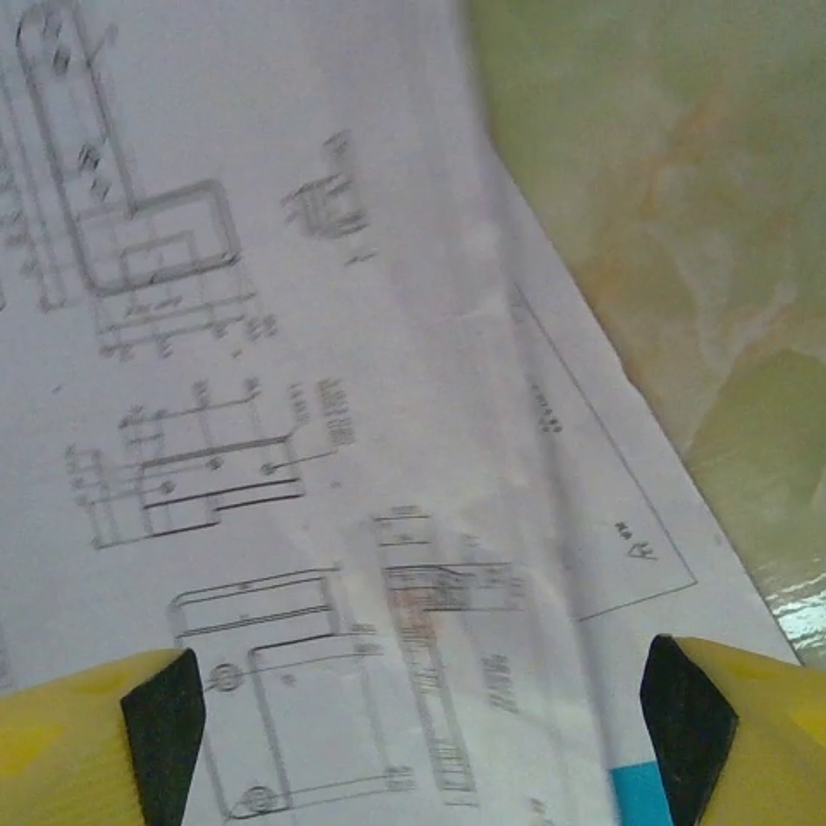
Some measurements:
> To bring the printed sheets near (202, 345) to the middle of the view, should the image content be dragged left or right?
A. right
B. left
A.
> Starting from the middle of the photo, should the arm slide left or right to touch the printed sheets near (202, 345)?
A. left
B. right
A.
